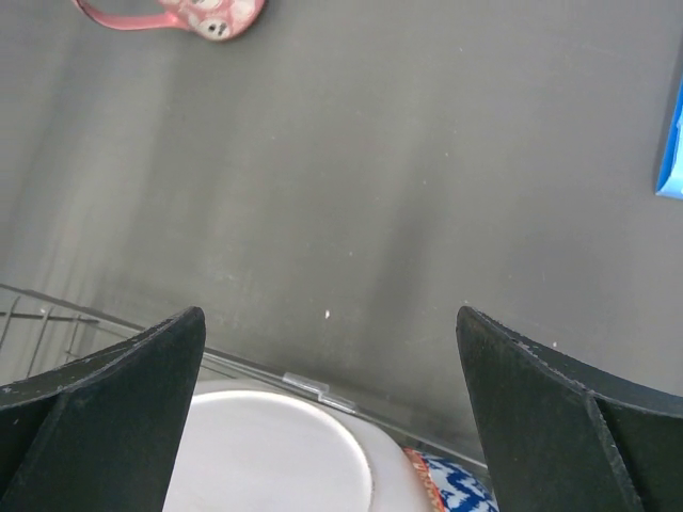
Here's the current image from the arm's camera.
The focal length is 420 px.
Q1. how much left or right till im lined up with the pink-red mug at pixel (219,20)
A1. left by 9.8 centimetres

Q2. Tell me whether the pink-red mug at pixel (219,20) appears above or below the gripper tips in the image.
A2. above

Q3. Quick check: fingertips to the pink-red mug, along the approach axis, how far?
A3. 29.8 centimetres

